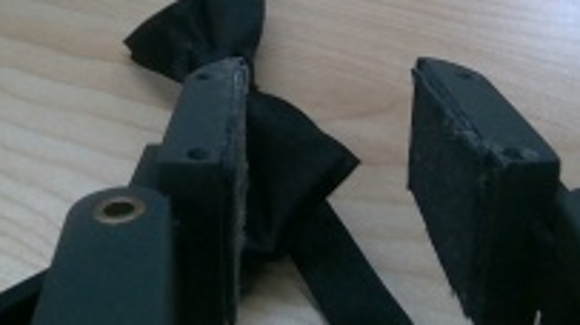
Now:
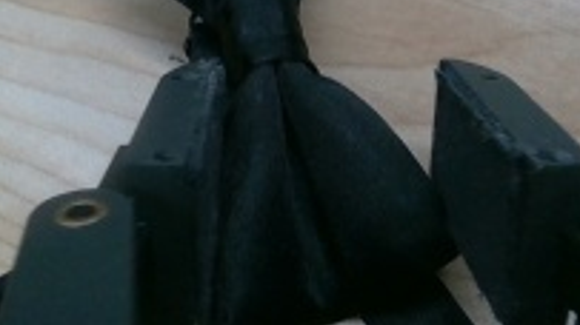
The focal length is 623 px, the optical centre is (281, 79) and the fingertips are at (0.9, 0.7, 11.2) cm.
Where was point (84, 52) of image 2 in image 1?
[87, 110]
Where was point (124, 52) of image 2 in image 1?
[116, 110]
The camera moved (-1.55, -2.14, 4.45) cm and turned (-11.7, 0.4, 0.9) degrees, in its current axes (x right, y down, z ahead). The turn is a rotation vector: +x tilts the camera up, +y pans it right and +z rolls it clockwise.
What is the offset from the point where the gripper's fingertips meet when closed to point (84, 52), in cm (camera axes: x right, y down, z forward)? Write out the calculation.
In image 1: (87, 110)
Lens distortion: small
With the camera's turn undone = (87, 110) rotated by (11.7, -0.4, -0.9) degrees = (80, -15)
Shift in y = -15 - 52 = -67 px
Pixels from centre = -15 - 79 = -94 px
Depth = (focal length * move down - pixels from centre * move ahead) / shift = (623 * (-2.14) - (-94) * 4.45) / (-67) = (-1333.22 - (-418.3)) / (-67) = -914.92 / (-67) = 13.7 cm
Right of the camera = (x - centre x) * depth / focal length = (84 - 281) * 13.7 / 623 = -4.3 cm
Down from the camera = (y - centre y) * depth / focal length = (52 - 79) * 13.7 / 623 = -0.6 cm
Offset = (right, down, depth) - fingertips = (-4.3, -0.6, 13.7) - (0.9, 0.7, 11.2) = (-5.2, -1.3, 2.5) cm
Would the fingertips close on that exact spot? no
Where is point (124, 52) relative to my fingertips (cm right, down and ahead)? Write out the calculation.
In image 1: (116, 110)
Lens distortion: small
With the camera's turn undone = (116, 110) rotated by (11.7, -0.4, -0.9) degrees = (109, -15)
Shift in y = -15 - 52 = -67 px
Pixels from centre = -15 - 79 = -94 px
Depth = (focal length * move down - pixels from centre * move ahead) / shift = (623 * (-2.14) - (-94) * 4.45) / (-67) = (-1333.22 - (-418.3)) / (-67) = -914.92 / (-67) = 13.7 cm
Right of the camera = (x - centre x) * depth / focal length = (124 - 281) * 13.7 / 623 = -3.5 cm
Down from the camera = (y - centre y) * depth / focal length = (52 - 79) * 13.7 / 623 = -0.6 cm
Offset = (right, down, depth) - fingertips = (-3.5, -0.6, 13.7) - (0.9, 0.7, 11.2) = (-4.4, -1.3, 2.5) cm
Would the fingertips close on that exact spot? no
